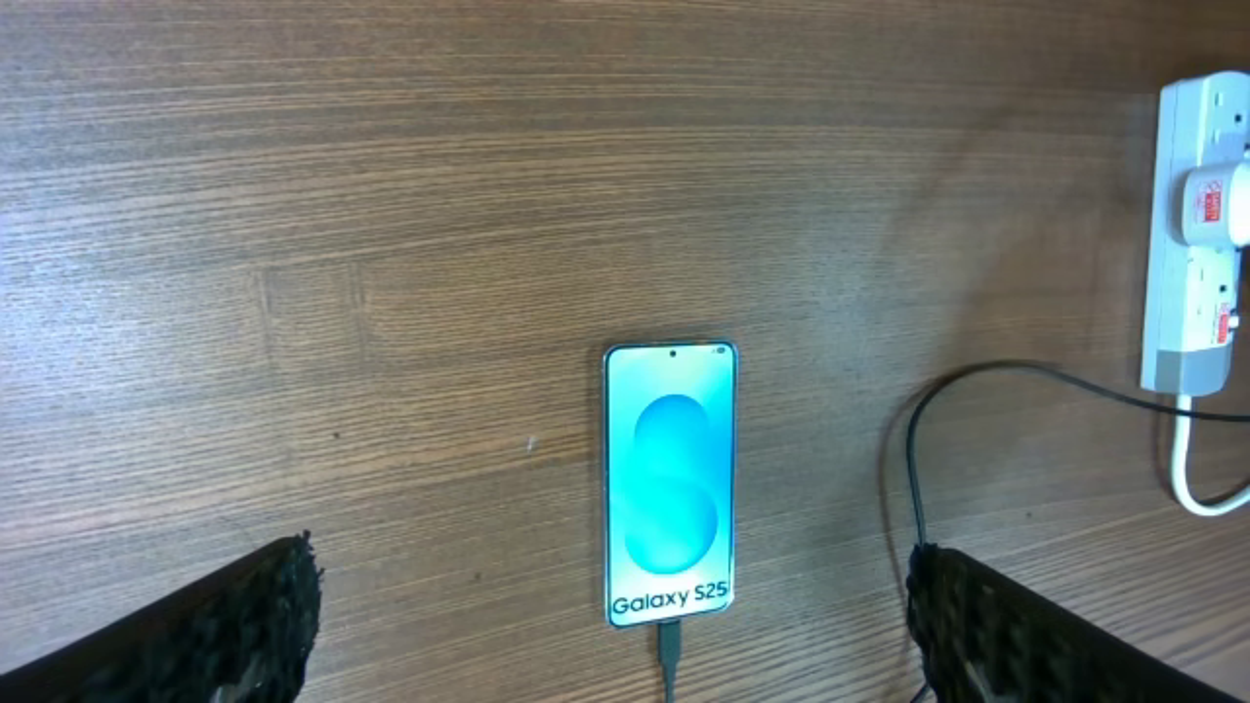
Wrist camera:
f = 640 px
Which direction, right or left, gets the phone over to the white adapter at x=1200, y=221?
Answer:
Right
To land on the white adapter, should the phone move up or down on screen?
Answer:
Up
